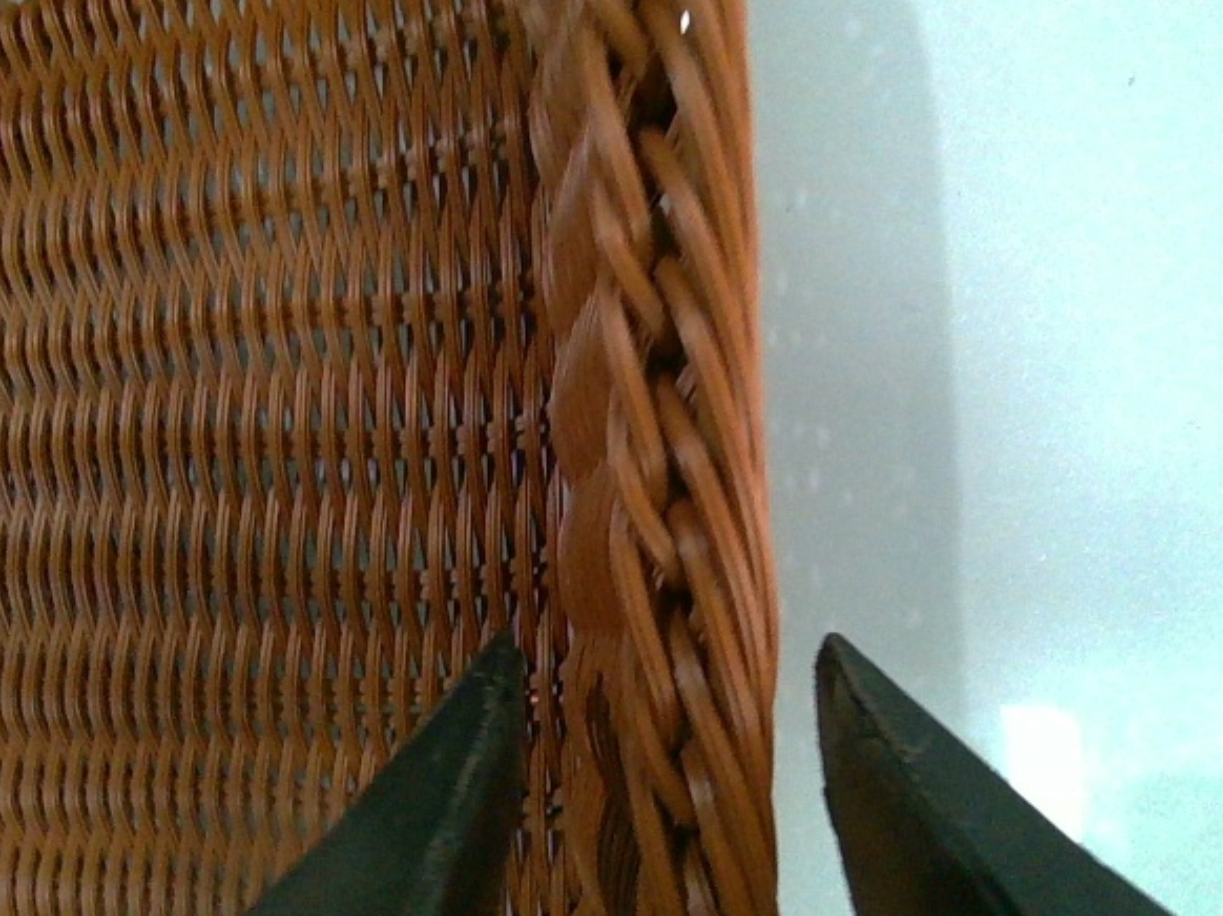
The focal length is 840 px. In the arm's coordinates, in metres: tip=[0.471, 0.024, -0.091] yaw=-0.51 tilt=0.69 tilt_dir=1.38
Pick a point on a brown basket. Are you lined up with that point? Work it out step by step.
Brown basket: pixel (324, 255)
Spot straight below the gripper: (662, 658)
Error right in the image ~ -0.065 m
Error up in the image ~ 0.065 m
Image right, in the arm's axes = (cos(yaw), sin(yaw)) = (cos(-0.51), sin(-0.51)) = (0.873, -0.488)
Image up, in the arm's axes = (-sin(yaw), cos(yaw)) = (0.488, 0.873)
Move = error right * image right + error up * image up = -0.065 * (0.873, -0.488) + 0.065 * (0.488, 0.873) = (-0.025, 0.088) m
Target = tip + move = (0.471, 0.024) + (-0.025, 0.088) = (0.446, 0.112) m
Distance to move = sqrt((-0.025)**2 + 0.088**2) = 0.091 m
Lined up (within 0.02 m)? 0.091 >= 0.02, so no
